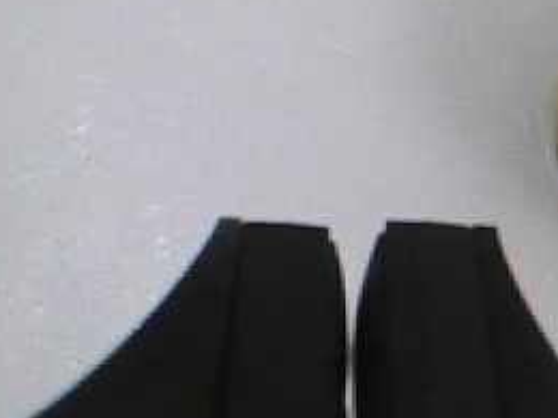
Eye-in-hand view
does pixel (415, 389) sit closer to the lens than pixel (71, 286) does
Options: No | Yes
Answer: Yes
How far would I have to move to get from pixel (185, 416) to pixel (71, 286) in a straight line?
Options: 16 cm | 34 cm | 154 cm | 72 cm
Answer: 34 cm
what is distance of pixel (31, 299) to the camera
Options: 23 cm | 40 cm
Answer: 40 cm
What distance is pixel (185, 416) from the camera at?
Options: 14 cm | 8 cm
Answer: 8 cm
